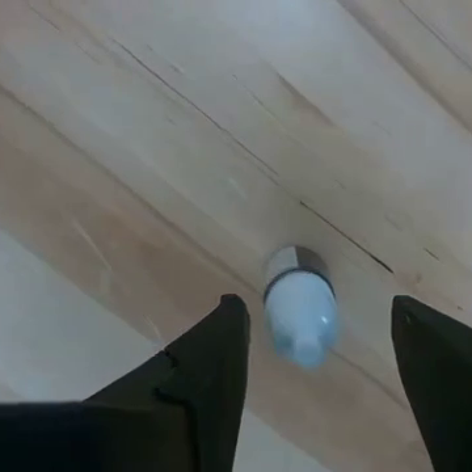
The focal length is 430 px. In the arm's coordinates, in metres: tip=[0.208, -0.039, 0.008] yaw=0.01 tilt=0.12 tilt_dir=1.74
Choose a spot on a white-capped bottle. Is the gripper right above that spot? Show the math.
White-capped bottle: pixel (296, 300)
Going straight down, the gripper lands at: (321, 310)
Gap right in the image: about -0.007 m
Gap up in the image: about 0.005 m
Image right, in the arm's axes = (cos(yaw), sin(yaw)) = (cos(0.01), sin(0.01)) = (1.000, 0.010)
Image up, in the arm's axes = (-sin(yaw), cos(yaw)) = (-0.010, 1.000)
Move = gap right * image right + gap up * image up = -0.007 * (1.000, 0.010) + 0.005 * (-0.010, 1.000) = (-0.007, 0.005) m
Target = tip + move = (0.208, -0.039) + (-0.007, 0.005) = (0.201, -0.034) m
Distance to move = sqrt((-0.007)^2 + 0.005^2) = 0.009 m
Lined up (within 0.02 m)? 0.009 < 0.02, so yes
